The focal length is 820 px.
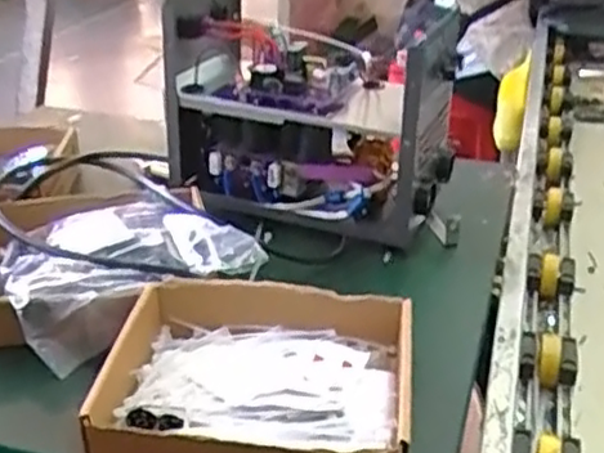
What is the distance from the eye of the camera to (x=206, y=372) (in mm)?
629

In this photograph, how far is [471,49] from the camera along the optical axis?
2071 mm

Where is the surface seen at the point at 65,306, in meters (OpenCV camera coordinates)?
(-0.190, 0.065, 0.660)

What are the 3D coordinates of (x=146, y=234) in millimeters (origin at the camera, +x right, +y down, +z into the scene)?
(-144, 8, 759)

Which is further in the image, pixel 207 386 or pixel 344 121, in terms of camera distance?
pixel 344 121

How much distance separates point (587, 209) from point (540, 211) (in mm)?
120

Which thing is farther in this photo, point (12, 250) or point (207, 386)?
point (12, 250)

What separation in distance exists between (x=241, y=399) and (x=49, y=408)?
0.617ft

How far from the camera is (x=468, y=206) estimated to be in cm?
95.4

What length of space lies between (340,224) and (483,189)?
0.765 ft

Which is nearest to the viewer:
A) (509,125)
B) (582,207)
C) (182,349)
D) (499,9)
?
(182,349)

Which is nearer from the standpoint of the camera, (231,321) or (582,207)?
(231,321)

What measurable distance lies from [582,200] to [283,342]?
0.647 metres

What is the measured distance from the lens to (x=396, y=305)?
26.26 inches

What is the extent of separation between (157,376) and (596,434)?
1.288 ft

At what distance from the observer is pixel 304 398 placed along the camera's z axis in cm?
60.4

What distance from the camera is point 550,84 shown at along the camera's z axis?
1520 millimetres

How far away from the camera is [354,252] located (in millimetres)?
830

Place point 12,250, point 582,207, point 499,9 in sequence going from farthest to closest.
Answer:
point 499,9 > point 582,207 > point 12,250

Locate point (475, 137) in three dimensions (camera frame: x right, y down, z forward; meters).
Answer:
(0.507, -0.261, 2.375)

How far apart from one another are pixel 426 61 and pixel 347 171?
0.194 m

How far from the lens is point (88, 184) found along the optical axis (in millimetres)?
941

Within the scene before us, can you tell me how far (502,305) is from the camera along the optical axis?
76.0 centimetres
